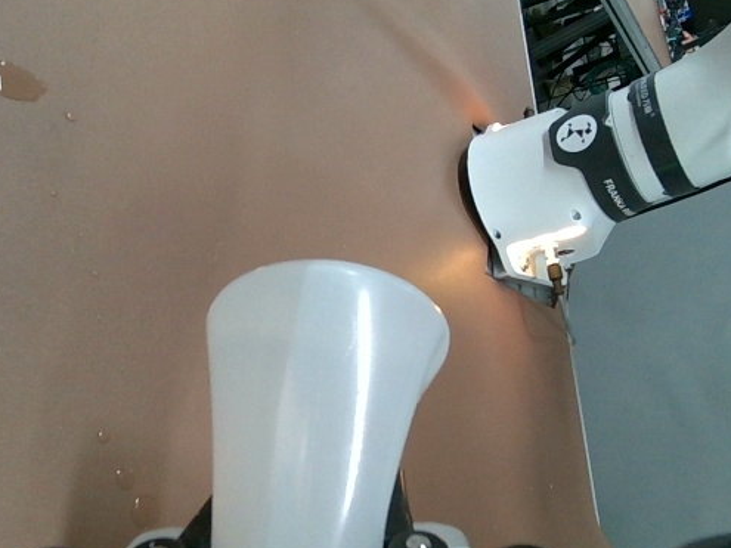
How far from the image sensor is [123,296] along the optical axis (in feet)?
0.898

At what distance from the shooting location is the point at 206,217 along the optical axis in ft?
1.066

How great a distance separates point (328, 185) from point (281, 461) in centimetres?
31.9

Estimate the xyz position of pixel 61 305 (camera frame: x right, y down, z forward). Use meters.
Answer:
(-0.136, 0.014, 0.249)

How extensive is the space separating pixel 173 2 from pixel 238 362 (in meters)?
0.298

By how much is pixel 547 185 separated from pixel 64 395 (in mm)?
454

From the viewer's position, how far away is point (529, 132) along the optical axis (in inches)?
22.76

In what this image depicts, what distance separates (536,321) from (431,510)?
0.306 meters

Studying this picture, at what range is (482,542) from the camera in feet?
1.479

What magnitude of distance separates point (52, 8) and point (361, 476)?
28.8 centimetres

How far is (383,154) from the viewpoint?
0.492 meters

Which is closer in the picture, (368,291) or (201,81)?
(368,291)

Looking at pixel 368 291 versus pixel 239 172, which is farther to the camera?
pixel 239 172

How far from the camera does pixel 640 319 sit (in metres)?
1.189

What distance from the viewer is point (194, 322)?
0.300m

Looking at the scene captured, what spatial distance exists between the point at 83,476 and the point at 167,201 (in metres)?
0.145

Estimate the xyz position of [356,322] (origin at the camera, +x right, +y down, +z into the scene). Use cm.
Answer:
(-0.2, 1.2, 13.5)

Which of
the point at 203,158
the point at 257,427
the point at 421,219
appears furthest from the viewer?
the point at 421,219

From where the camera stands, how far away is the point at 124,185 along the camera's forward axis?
0.290 meters

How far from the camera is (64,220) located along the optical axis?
0.261 metres

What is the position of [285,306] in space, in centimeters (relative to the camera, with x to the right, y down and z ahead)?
(-1.9, 0.8, 13.8)

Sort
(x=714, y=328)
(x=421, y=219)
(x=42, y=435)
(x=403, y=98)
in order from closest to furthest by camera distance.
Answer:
(x=42, y=435), (x=421, y=219), (x=403, y=98), (x=714, y=328)

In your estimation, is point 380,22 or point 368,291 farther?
point 380,22
